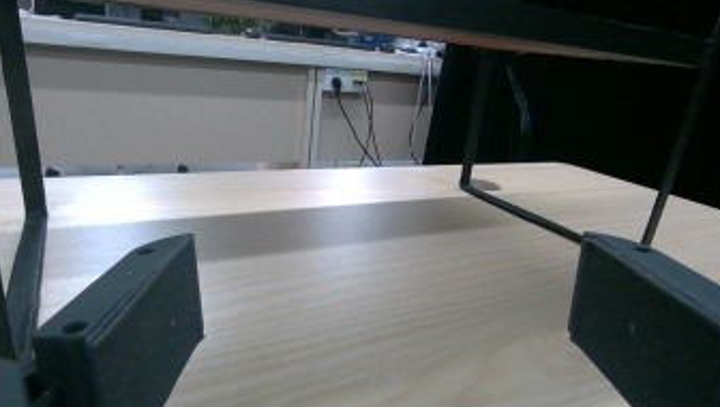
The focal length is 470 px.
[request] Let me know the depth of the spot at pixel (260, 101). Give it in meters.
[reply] 1.445 meters.
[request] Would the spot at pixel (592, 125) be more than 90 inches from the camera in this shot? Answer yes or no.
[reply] No.
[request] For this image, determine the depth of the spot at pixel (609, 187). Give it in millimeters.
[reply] 507 millimeters.
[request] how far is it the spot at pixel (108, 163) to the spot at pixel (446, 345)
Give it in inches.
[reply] 53.0 inches.
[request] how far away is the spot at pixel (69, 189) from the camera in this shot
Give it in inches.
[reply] 13.4 inches.
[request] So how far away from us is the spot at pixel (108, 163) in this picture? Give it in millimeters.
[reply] 1300 millimeters.
